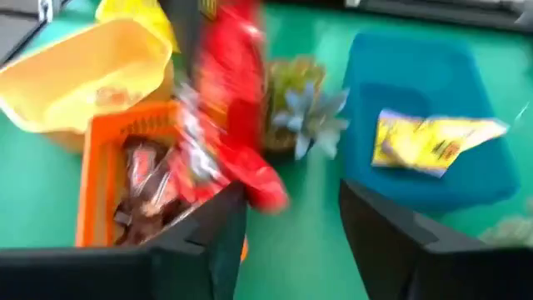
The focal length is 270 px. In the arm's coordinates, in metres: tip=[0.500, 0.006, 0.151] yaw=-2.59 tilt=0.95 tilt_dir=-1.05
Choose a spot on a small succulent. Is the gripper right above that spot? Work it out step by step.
Small succulent: pixel (310, 120)
Where the gripper would land: (270, 265)
Gap right in the image ≈ 0.026 m
Gap up in the image ≈ 0.091 m
Image right, in the arm's axes = (cos(yaw), sin(yaw)) = (cos(-2.59), sin(-2.59)) = (-0.852, -0.524)
Image up, in the arm's axes = (-sin(yaw), cos(yaw)) = (0.524, -0.852)
Move = gap right * image right + gap up * image up = 0.026 * (-0.852, -0.524) + 0.091 * (0.524, -0.852) = (0.026, -0.091) m
New position = tip + move = (0.500, 0.006) + (0.026, -0.091) = (0.526, -0.085) m
Distance to move = sqrt(0.026^2 + (-0.091)^2) = 0.095 m
Lined up (within 0.02 m)? 0.095 >= 0.02, so no
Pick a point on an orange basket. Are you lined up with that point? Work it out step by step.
Orange basket: pixel (146, 120)
Where the gripper would land: (270, 265)
Gap right in the image ≈ -0.118 m
Gap up in the image ≈ 0.117 m
Image right, in the arm's axes = (cos(yaw), sin(yaw)) = (cos(-2.59), sin(-2.59)) = (-0.852, -0.524)
Image up, in the arm's axes = (-sin(yaw), cos(yaw)) = (0.524, -0.852)
Move = gap right * image right + gap up * image up = -0.118 * (-0.852, -0.524) + 0.117 * (0.524, -0.852) = (0.162, -0.038) m
New position = tip + move = (0.500, 0.006) + (0.162, -0.038) = (0.662, -0.032) m
Distance to move = sqrt(0.162^2 + (-0.038)^2) = 0.166 m
Lined up (within 0.02 m)? 0.166 >= 0.02, so no
